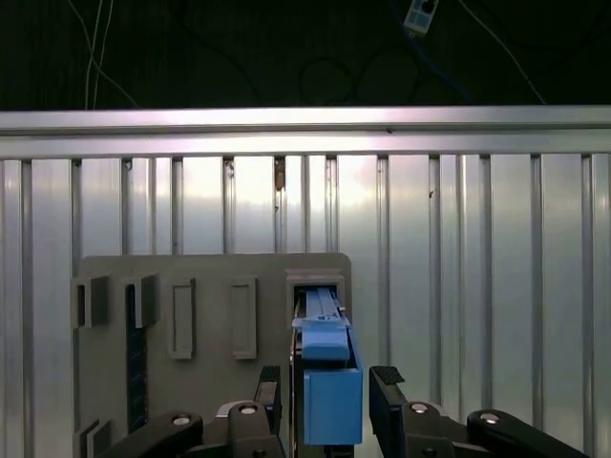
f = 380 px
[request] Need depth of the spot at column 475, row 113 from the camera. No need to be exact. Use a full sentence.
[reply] The range from the camera to the spot at column 475, row 113 is 0.29 metres.
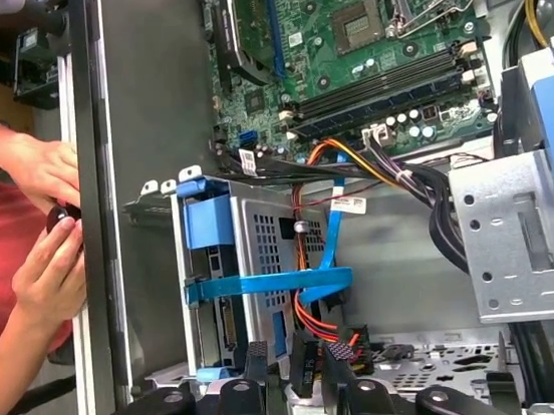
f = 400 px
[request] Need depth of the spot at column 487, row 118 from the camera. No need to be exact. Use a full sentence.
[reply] The range from the camera to the spot at column 487, row 118 is 0.29 metres.
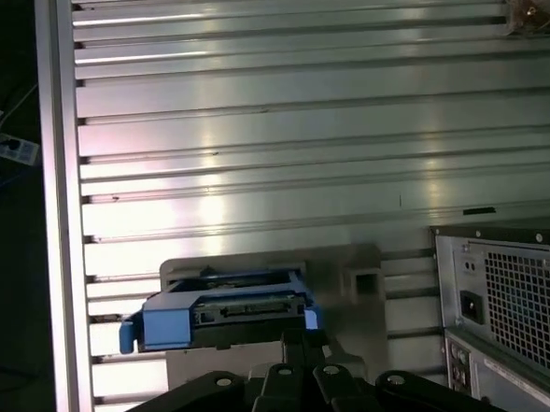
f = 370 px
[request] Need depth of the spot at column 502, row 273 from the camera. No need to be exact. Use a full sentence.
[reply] The range from the camera to the spot at column 502, row 273 is 0.28 metres.
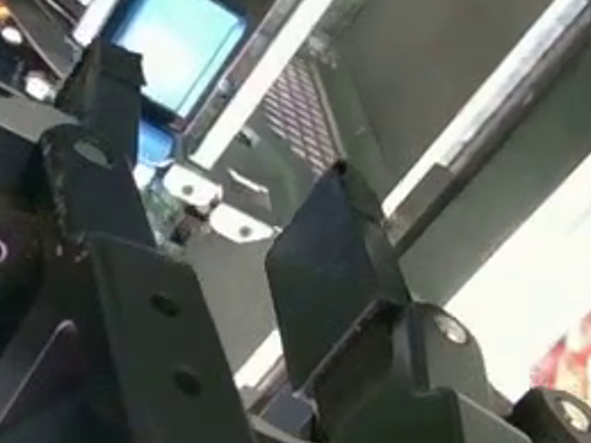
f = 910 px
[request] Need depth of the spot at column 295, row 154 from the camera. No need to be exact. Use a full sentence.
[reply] The range from the camera to the spot at column 295, row 154 is 0.26 metres.
